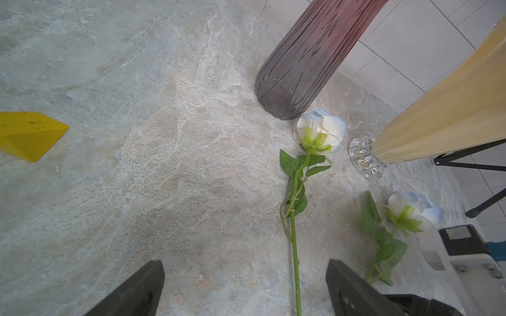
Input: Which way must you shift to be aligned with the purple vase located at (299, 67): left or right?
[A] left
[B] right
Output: B
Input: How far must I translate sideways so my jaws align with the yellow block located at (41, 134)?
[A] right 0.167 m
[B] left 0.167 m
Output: B
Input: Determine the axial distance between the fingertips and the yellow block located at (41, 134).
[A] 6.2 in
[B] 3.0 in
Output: B
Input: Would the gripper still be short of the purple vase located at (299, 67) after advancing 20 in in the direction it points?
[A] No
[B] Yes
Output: A
